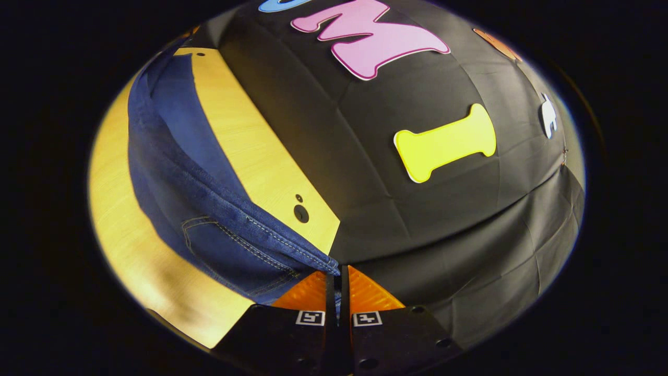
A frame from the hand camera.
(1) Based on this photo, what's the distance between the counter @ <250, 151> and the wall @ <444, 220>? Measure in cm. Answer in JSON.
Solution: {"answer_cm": 58.7}
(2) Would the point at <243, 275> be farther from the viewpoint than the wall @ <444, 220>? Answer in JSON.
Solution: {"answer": false}
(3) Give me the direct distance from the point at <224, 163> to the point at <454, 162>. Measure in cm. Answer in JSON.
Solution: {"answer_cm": 51.3}
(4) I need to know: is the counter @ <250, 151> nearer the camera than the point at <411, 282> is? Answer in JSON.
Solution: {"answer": true}
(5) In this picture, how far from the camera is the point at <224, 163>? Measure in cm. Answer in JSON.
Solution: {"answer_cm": 28.3}
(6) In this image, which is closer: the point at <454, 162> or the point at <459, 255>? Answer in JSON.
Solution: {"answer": "point at <454, 162>"}
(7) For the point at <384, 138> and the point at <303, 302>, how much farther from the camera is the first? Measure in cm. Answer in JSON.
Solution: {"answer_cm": 27.4}
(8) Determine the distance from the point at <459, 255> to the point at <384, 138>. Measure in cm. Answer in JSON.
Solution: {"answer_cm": 47.9}
